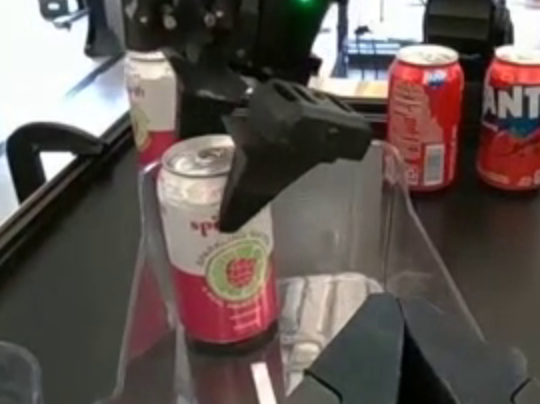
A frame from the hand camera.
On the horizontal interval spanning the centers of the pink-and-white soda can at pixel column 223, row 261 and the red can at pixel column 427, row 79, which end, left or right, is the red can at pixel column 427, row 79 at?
right
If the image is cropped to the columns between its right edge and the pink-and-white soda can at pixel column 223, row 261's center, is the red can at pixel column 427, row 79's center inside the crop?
yes
